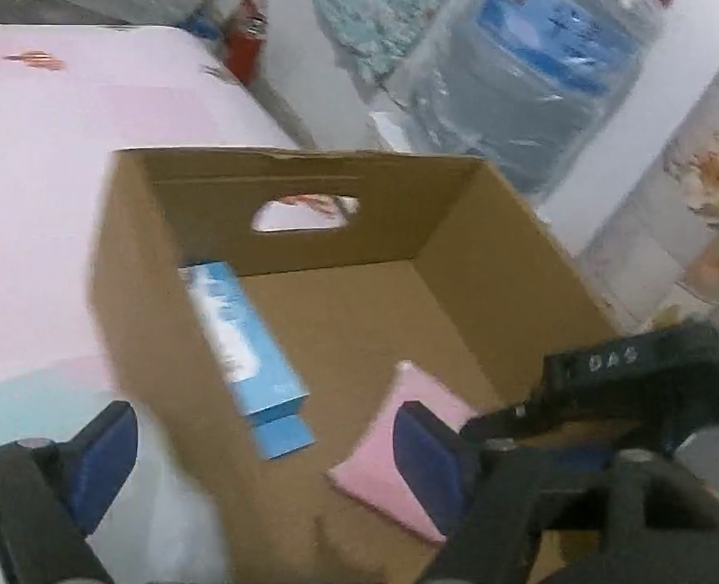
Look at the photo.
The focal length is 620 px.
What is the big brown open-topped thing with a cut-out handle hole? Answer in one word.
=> Box
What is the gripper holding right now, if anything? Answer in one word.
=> Nothing
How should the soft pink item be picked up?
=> Gently, without squeezing hard
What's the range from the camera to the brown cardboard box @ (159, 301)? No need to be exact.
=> 0.26 meters
